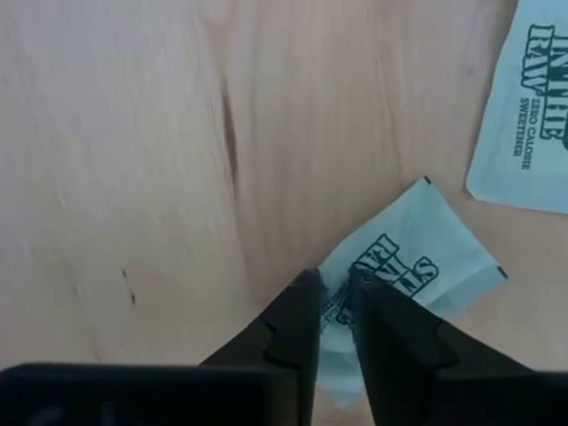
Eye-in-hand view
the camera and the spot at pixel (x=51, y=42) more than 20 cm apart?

Nope.

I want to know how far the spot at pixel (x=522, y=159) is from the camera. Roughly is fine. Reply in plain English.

I'd estimate 9 cm.

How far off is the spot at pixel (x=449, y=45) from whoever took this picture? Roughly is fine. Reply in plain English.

9 cm, roughly.

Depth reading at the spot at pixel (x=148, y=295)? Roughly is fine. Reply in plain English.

The spot at pixel (x=148, y=295) sits about 10 cm away.

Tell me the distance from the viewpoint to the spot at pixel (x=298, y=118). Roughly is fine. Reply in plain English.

I'd say 9 cm.

